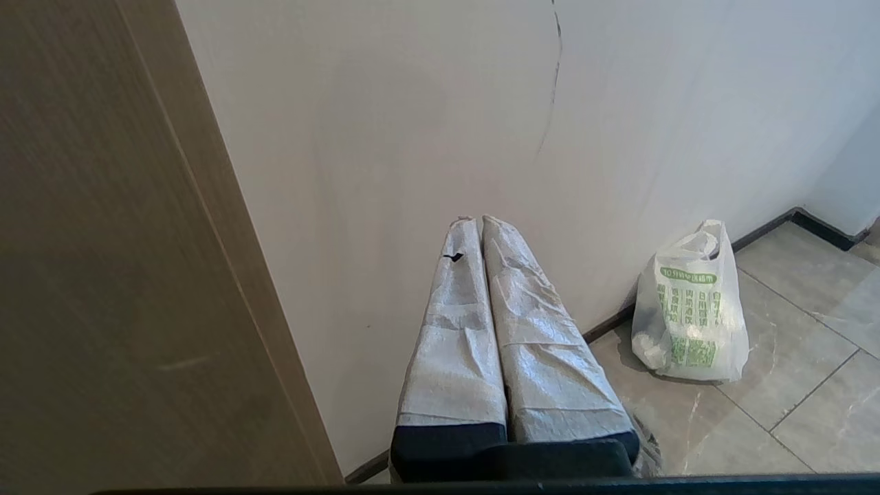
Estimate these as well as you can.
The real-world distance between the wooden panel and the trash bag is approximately 1.060 m.
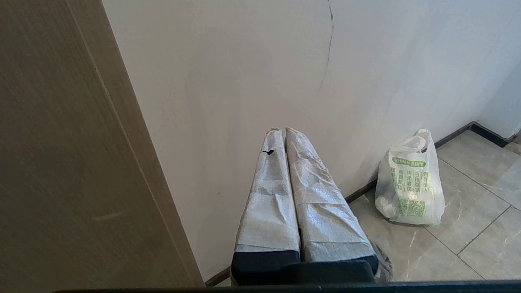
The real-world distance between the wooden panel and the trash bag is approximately 1.056 m.
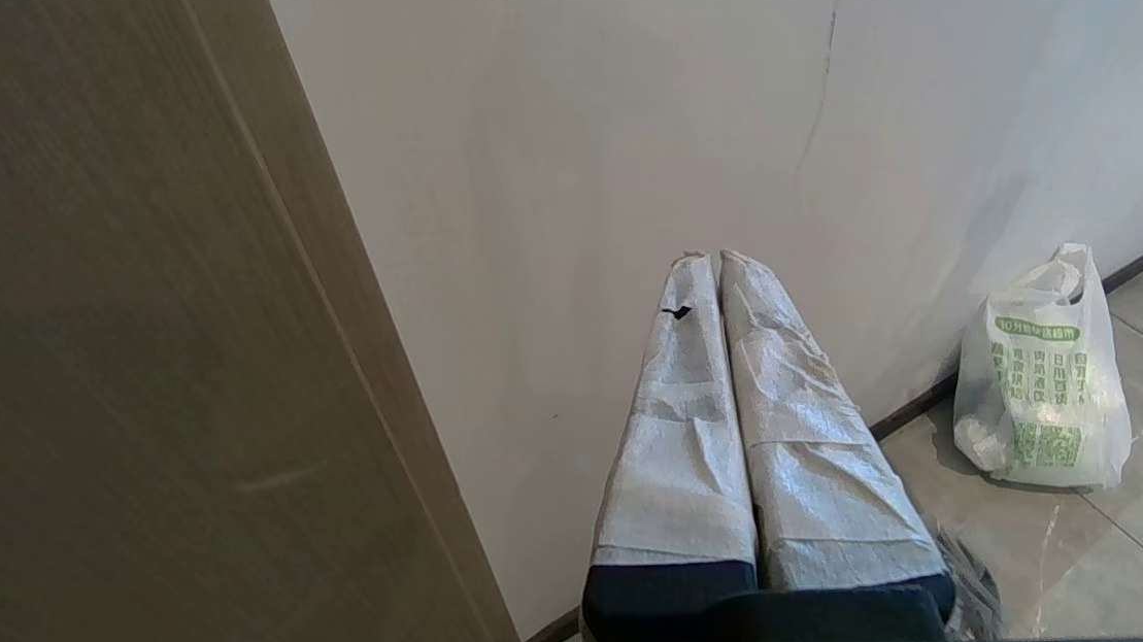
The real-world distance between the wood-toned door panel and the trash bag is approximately 1.057 m.
